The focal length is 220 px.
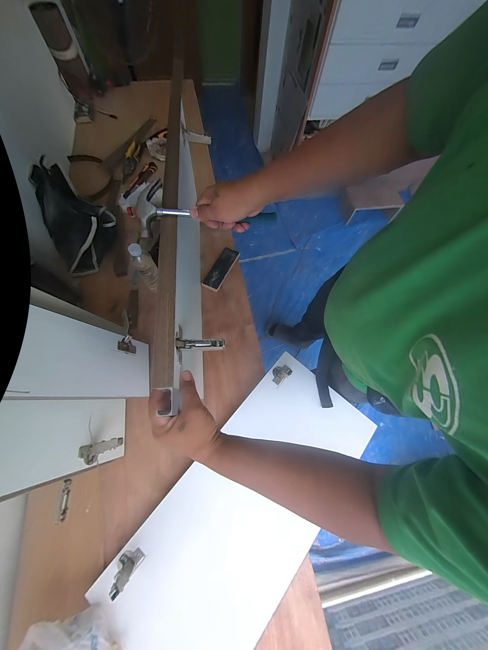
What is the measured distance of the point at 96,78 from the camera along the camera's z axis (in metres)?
1.138

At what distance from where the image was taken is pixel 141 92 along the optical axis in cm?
114.3

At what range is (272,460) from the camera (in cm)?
32.2

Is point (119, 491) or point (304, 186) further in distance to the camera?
point (119, 491)

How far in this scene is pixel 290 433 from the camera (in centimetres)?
54.7

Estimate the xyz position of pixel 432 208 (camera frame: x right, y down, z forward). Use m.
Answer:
(0.165, -0.102, 0.188)

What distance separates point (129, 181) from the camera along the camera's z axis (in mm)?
921

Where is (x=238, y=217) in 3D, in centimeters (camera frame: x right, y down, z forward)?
(-0.9, -18.3, 36.6)

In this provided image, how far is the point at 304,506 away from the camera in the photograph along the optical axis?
11.28 inches

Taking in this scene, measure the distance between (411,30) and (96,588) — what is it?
7.888ft

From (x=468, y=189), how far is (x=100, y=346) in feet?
1.983

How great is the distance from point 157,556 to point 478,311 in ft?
2.674

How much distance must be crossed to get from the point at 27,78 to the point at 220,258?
1.041 m

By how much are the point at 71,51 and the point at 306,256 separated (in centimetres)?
163.6

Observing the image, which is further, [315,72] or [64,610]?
[315,72]

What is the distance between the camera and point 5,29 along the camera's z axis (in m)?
0.749

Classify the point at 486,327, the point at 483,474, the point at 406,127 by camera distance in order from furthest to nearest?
1. the point at 406,127
2. the point at 483,474
3. the point at 486,327

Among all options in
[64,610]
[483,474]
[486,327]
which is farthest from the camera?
[64,610]

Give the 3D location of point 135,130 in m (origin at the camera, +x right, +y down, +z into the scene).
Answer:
(-0.570, -1.022, 1.128)

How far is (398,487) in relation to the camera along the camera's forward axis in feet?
0.794

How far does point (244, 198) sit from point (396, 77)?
171.9 cm

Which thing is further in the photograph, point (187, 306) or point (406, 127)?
point (187, 306)

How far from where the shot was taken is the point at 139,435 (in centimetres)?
57.0
